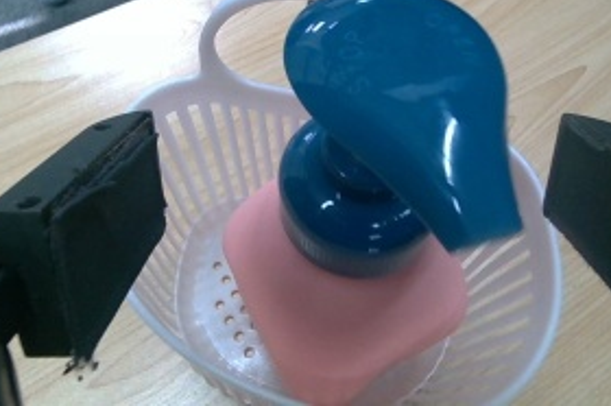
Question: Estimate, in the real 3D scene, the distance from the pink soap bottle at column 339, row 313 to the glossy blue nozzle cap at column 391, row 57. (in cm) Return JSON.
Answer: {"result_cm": 7.3}

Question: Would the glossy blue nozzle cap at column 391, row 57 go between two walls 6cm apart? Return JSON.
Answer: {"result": true}

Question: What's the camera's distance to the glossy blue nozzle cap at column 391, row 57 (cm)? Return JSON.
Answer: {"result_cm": 6.6}

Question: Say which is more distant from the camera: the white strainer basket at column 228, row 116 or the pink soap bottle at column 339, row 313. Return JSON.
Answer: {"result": "white strainer basket"}

